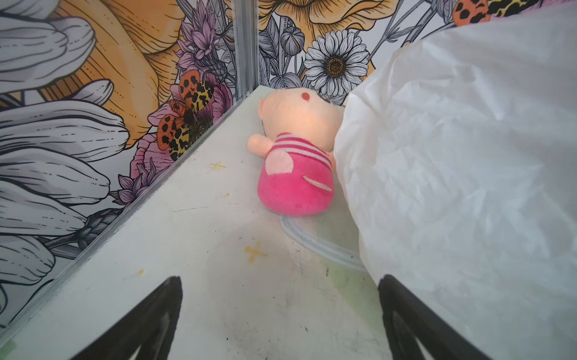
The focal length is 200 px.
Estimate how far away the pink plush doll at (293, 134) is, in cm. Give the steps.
Actual span ≈ 15.4 cm
Opposite edges: (285, 214), (299, 88)
Span in pixels = sqrt((299 - 285)^2 + (214 - 88)^2) = 127 px
Depth = focal length * actual span / span in pixels = 200 * 15.4 / 127 = 24.3 cm
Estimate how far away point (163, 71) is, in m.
0.281
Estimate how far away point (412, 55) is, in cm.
16.1
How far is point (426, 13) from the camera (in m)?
0.318
